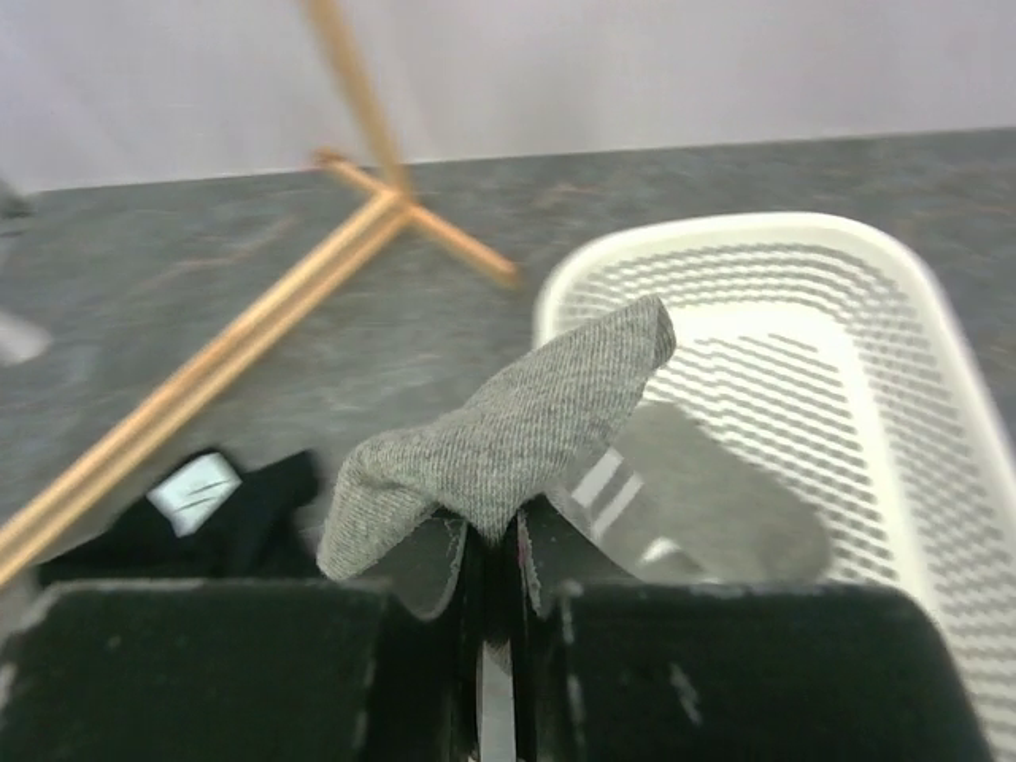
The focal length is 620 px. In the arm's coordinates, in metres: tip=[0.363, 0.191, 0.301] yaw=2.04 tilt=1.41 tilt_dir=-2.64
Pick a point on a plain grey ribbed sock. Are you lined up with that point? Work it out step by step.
Plain grey ribbed sock: at (508, 426)
Spot straight below the gripper: (584, 641)
Offset right in the image ~ 0.010 m (measured parallel to the ground, though from here the point appears left of the landing spot)
Offset up in the image ~ -0.009 m (measured parallel to the ground, though from here the point appears above the landing spot)
Image right, in the arm's axes = (cos(yaw), sin(yaw)) = (cos(2.04), sin(2.04)) = (-0.452, 0.892)
Image up, in the arm's axes = (-sin(yaw), cos(yaw)) = (-0.892, -0.452)
Move = offset right * image right + offset up * image up = 0.010 * (-0.452, 0.892) + (-0.009) * (-0.892, -0.452) = (0.004, 0.013) m
Target = tip + move = (0.363, 0.191) + (0.004, 0.013) = (0.367, 0.204) m
Length of the move = sqrt(0.004**2 + 0.013**2) = 0.014 m
Lined up (within 0.02 m)? 0.014 < 0.02, so yes
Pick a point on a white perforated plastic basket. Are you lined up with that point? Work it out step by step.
White perforated plastic basket: at (889, 334)
Spot straight below the gripper: (584, 641)
Offset right in the image ~ 0.215 m
Offset up in the image ~ 0.171 m
Image right, in the arm's axes = (cos(yaw), sin(yaw)) = (cos(2.04), sin(2.04)) = (-0.452, 0.892)
Image up, in the arm's axes = (-sin(yaw), cos(yaw)) = (-0.892, -0.452)
Move = offset right * image right + offset up * image up = 0.215 * (-0.452, 0.892) + 0.171 * (-0.892, -0.452) = (-0.250, 0.114) m
Target = tip + move = (0.363, 0.191) + (-0.250, 0.114) = (0.113, 0.305) m
Length of the move = sqrt((-0.250)**2 + 0.114**2) = 0.275 m
Lined up (within 0.02 m)? 0.275 >= 0.02, so no
